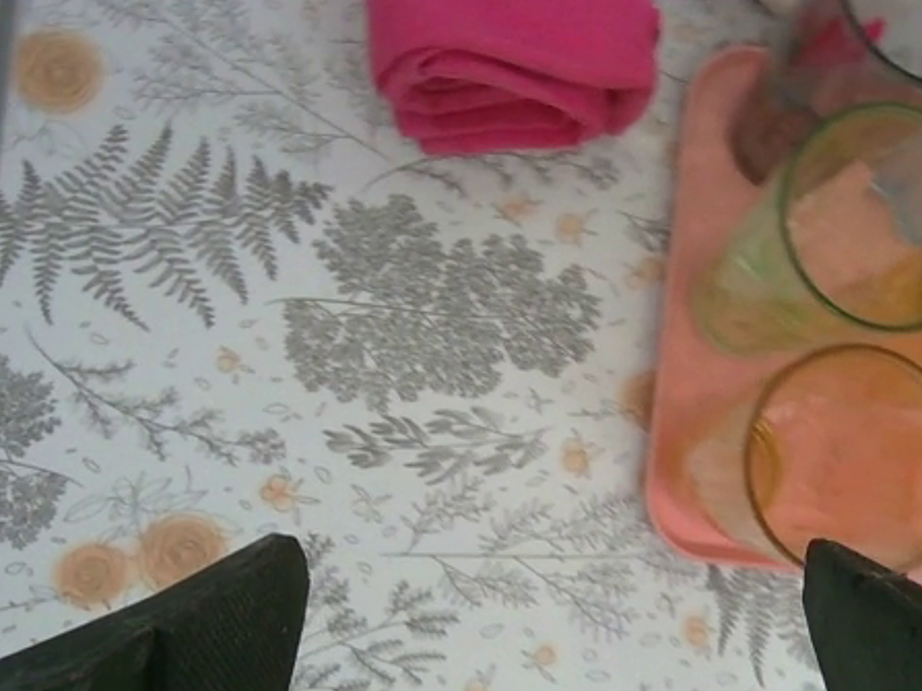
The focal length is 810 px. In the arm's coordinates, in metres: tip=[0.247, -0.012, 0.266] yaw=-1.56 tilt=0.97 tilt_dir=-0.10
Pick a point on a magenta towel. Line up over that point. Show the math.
Magenta towel: at (500, 52)
Spot straight below the gripper: (476, 536)
Offset right in the image ~ 0.004 m
Offset up in the image ~ 0.200 m
Image right, in the arm's axes = (cos(yaw), sin(yaw)) = (cos(-1.56), sin(-1.56)) = (0.011, -1.000)
Image up, in the arm's axes = (-sin(yaw), cos(yaw)) = (1.000, 0.011)
Move = offset right * image right + offset up * image up = 0.004 * (0.011, -1.000) + 0.200 * (1.000, 0.011) = (0.200, -0.002) m
Target = tip + move = (0.247, -0.012) + (0.200, -0.002) = (0.447, -0.014) m
Distance to move = sqrt(0.200**2 + (-0.002)**2) = 0.200 m
Lined up to begin with (within 0.02 m)? 0.200 >= 0.02, so no
